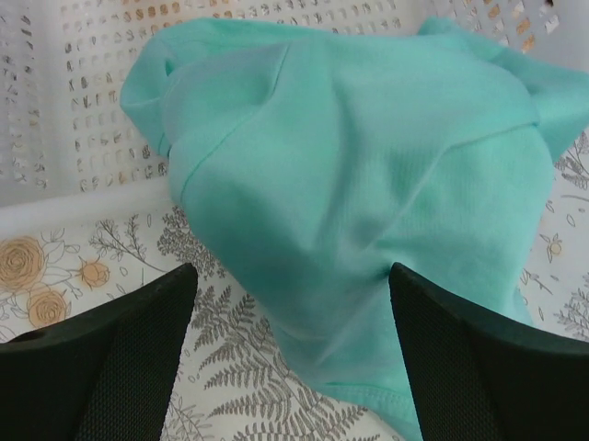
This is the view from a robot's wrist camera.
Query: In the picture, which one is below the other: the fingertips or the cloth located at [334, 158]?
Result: The fingertips.
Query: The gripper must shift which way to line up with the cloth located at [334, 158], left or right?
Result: Right.
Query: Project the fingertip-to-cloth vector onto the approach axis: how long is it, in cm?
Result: 2.0 centimeters.
